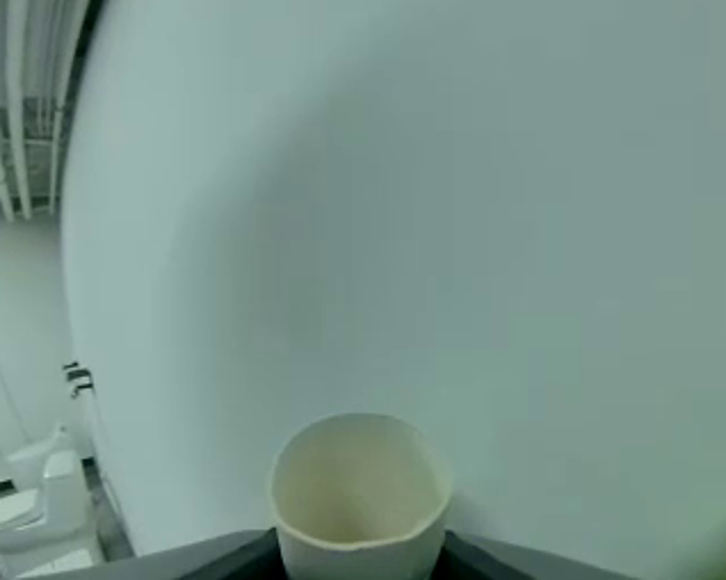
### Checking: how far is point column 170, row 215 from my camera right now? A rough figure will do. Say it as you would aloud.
Twenty-nine centimetres

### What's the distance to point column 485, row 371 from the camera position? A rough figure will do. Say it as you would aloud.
Ten centimetres

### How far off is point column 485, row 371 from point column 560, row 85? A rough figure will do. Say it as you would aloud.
Nine centimetres

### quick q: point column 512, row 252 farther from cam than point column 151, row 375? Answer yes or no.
No

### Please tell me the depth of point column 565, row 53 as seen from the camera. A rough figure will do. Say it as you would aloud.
Eight centimetres

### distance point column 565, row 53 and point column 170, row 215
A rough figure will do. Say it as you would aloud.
Thirty-one centimetres

